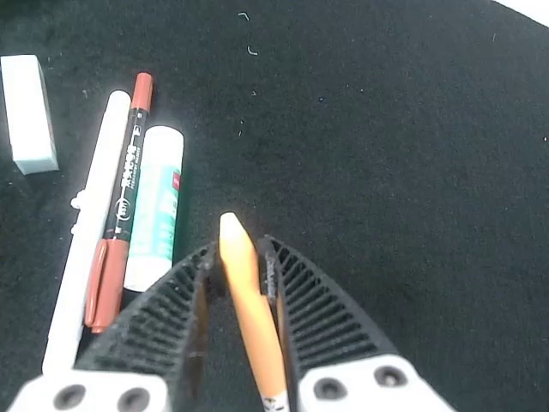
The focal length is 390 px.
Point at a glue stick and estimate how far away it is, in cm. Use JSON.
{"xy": [155, 206], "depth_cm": 17.8}
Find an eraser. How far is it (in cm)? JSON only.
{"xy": [27, 112], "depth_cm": 18.2}
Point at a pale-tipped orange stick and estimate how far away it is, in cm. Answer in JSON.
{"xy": [252, 317], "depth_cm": 13.0}
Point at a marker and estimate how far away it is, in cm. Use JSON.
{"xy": [122, 202], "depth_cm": 18.2}
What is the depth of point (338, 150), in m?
0.25
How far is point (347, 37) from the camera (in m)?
0.29
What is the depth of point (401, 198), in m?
0.24
